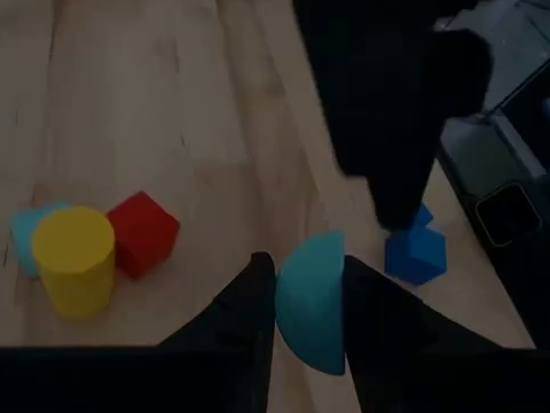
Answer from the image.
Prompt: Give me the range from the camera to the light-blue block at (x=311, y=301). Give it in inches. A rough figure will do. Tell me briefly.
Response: About 3 in from the camera.

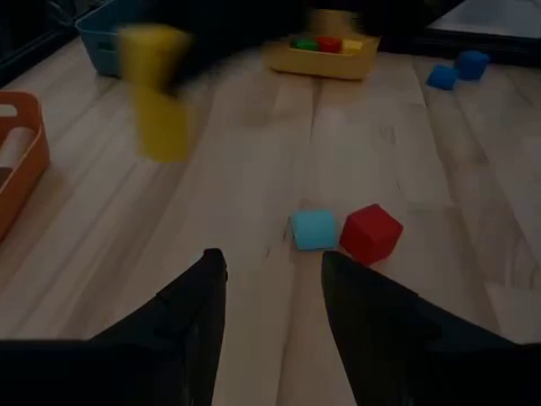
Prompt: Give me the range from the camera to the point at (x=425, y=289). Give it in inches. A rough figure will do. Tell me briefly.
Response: About 10 in from the camera.

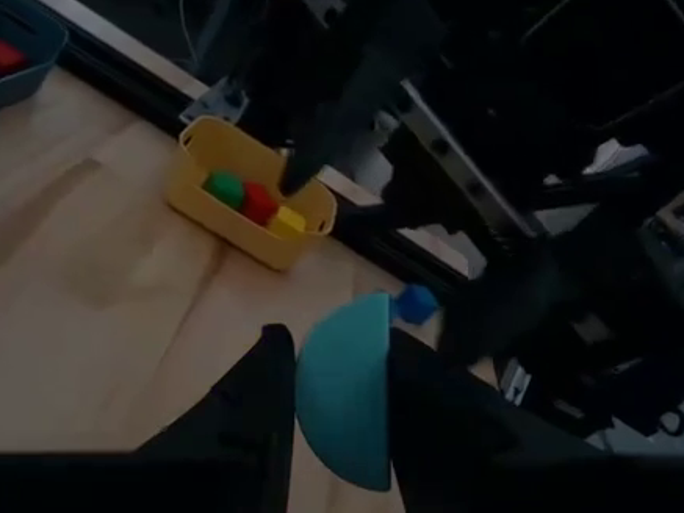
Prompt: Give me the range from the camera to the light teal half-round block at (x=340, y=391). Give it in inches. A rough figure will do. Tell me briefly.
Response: About 3 in from the camera.

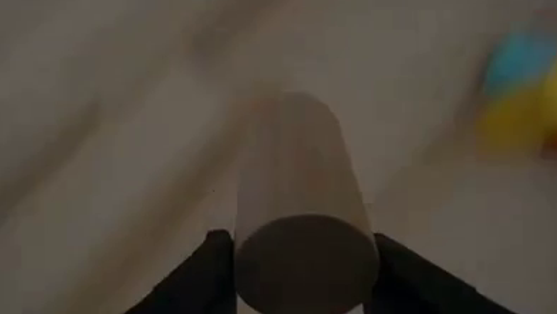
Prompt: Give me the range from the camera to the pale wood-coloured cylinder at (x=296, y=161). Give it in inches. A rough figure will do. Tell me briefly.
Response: About 4 in from the camera.

